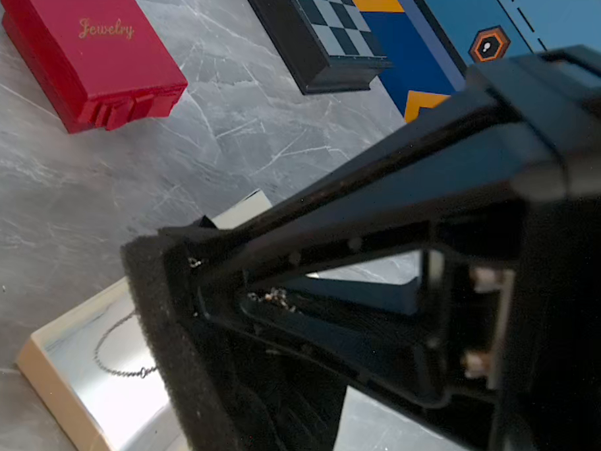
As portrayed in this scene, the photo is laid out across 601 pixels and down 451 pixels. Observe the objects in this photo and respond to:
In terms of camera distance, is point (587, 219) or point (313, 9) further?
point (313, 9)

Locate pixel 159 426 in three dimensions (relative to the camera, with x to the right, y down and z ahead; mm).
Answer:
(-75, 100, 216)

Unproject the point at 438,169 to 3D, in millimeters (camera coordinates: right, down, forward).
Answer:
(27, -10, 98)

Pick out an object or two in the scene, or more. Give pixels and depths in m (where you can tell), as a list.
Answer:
- closed red jewelry box [92,47]: 0.259 m
- thin silver necklace [115,351]

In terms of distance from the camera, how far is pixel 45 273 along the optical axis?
211 millimetres

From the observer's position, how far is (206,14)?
1.435 ft

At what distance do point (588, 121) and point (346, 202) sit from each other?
4.3 cm

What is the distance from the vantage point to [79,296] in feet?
0.71

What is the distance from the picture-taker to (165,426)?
218mm

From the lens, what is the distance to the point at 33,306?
19.9 centimetres

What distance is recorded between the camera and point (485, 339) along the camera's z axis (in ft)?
0.32

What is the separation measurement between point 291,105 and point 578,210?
1.338 ft

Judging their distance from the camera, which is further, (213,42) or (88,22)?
(213,42)

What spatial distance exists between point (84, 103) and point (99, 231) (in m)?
0.07

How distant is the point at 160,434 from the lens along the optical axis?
214 mm

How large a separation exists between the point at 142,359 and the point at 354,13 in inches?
19.69

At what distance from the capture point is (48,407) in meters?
0.18

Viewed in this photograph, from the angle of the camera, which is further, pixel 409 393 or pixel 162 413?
pixel 162 413
